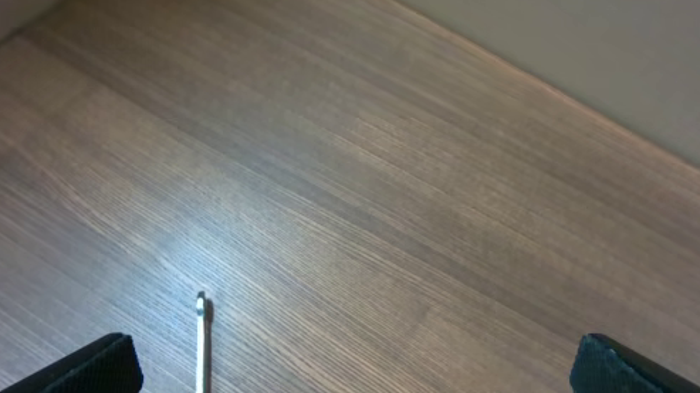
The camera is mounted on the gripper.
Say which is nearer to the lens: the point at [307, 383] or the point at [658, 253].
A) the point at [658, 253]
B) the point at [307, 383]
B) the point at [307, 383]

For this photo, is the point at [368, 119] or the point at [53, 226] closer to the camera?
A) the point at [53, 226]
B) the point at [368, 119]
A) the point at [53, 226]

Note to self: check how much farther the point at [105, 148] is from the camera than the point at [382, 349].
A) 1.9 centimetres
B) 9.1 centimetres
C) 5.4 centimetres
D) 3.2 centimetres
C) 5.4 centimetres

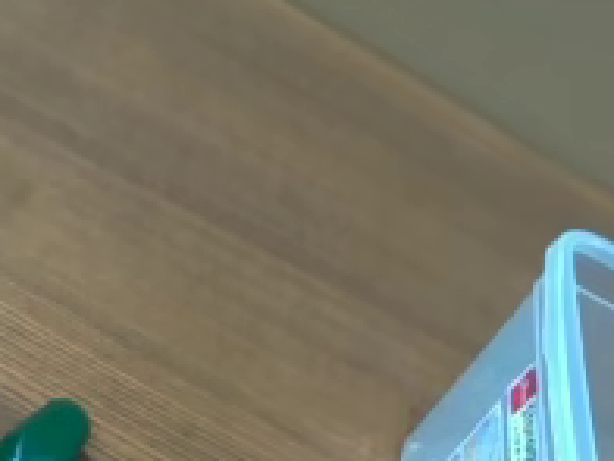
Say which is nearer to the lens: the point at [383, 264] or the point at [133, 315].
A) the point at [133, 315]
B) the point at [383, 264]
A) the point at [133, 315]

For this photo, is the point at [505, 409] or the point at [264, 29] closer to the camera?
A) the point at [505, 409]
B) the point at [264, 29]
A) the point at [505, 409]

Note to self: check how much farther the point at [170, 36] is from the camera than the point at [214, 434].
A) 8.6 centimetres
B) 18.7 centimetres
B) 18.7 centimetres

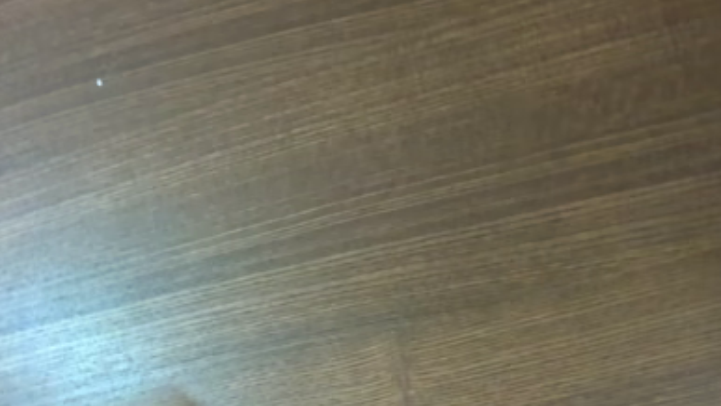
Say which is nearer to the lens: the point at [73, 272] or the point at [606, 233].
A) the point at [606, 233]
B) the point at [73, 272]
A) the point at [606, 233]

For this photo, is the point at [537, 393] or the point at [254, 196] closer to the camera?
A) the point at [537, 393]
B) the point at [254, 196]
A) the point at [537, 393]

